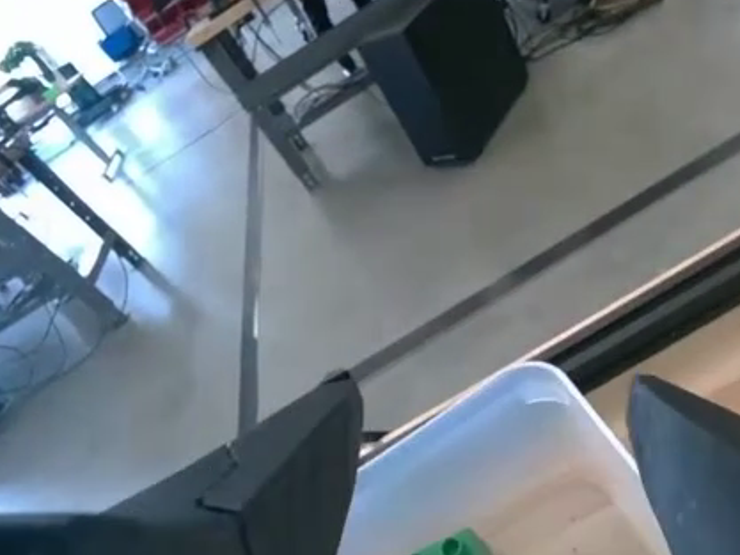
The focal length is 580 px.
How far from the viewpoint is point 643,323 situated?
9.90 inches

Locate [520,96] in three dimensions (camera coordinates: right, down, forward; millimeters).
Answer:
(637, -762, 2382)

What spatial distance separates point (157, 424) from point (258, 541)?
2.17m

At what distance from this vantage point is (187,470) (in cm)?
7.1

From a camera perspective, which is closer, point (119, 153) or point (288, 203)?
point (288, 203)

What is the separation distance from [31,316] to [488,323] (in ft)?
8.15

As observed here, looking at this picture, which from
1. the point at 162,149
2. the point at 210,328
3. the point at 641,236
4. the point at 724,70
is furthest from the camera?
the point at 162,149

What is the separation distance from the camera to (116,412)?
7.439ft

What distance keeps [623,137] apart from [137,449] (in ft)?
6.29

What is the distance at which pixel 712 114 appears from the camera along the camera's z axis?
1646mm

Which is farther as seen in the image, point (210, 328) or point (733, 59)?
point (210, 328)

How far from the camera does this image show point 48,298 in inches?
115.73

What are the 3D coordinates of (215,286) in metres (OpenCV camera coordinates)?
(-0.657, 0.041, 2.594)

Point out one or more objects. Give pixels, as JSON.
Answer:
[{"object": "clear bin", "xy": [556, 438]}]

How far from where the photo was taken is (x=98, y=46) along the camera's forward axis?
177.60 inches

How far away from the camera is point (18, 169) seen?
2888 millimetres

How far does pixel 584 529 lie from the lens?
8.13 inches

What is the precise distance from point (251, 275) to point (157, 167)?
231.6 centimetres
